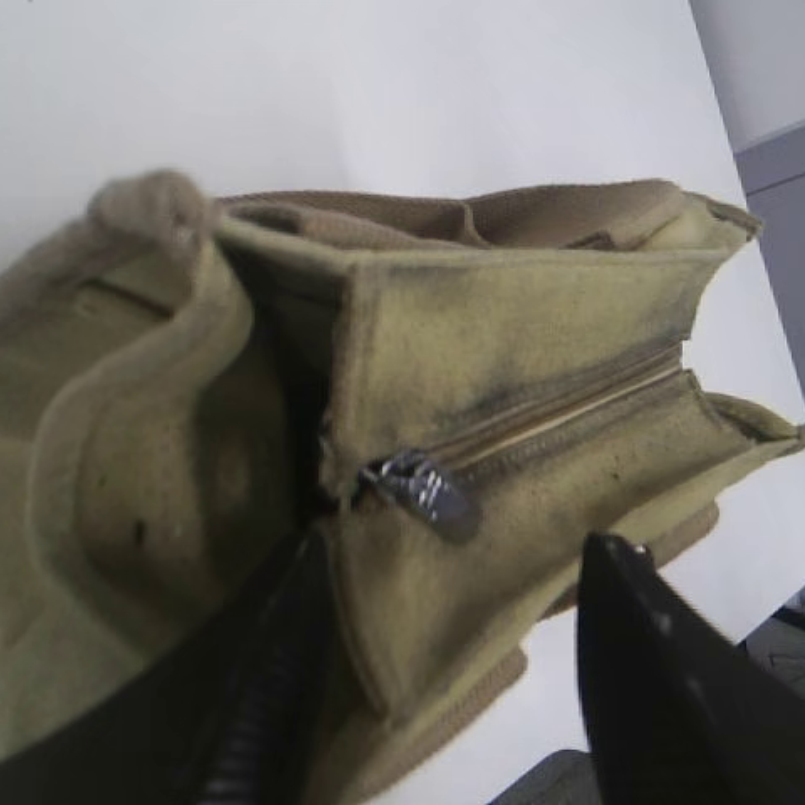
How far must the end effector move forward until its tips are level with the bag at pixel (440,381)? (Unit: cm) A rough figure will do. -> 3
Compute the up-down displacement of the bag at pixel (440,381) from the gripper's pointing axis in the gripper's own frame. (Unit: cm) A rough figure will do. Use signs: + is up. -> 2
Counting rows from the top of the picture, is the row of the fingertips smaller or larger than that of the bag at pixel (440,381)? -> larger
